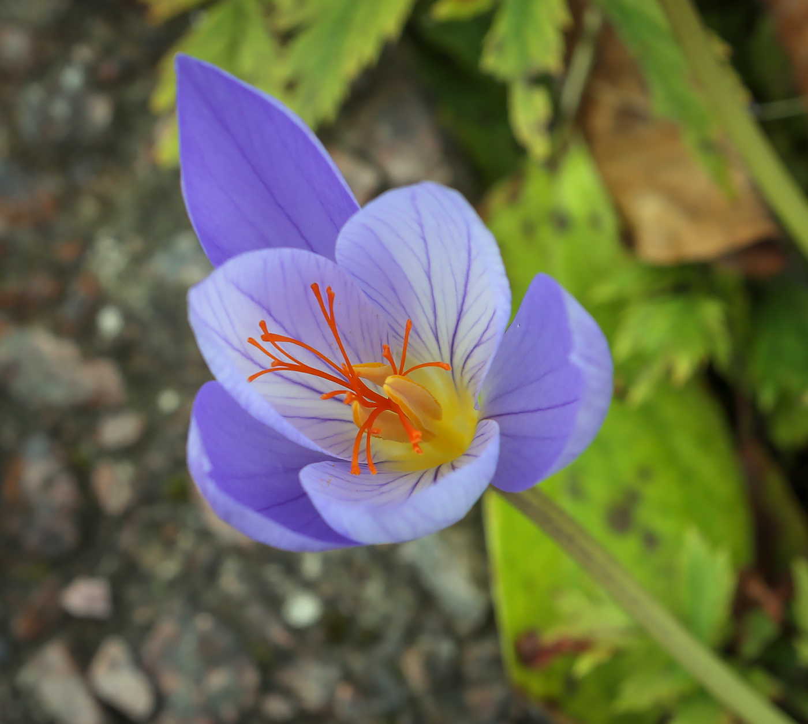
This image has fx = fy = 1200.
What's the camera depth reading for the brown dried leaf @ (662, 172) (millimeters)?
189 mm

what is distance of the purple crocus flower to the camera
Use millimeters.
134 mm

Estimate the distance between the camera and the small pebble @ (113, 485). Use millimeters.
186 mm

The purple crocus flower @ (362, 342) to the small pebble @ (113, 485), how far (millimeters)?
70 mm

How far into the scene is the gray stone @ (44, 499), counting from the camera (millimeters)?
185 mm

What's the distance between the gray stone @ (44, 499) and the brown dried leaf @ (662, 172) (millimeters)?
109 mm

